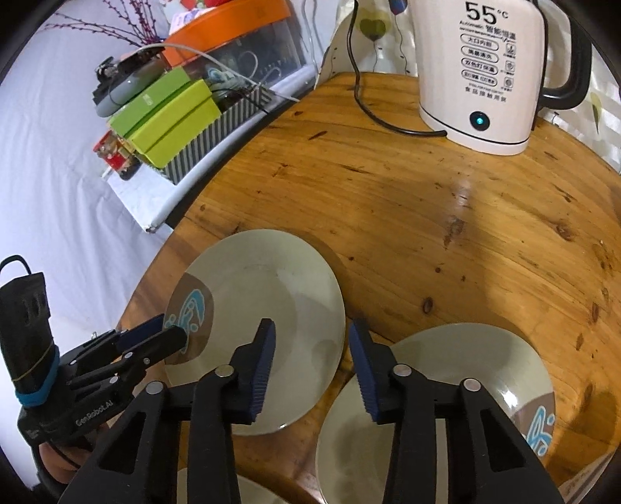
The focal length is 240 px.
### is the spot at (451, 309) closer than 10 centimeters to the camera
No.

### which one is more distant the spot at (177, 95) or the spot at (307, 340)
The spot at (177, 95).

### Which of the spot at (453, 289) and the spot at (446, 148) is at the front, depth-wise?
The spot at (453, 289).

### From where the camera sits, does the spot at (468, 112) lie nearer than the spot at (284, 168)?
Yes.

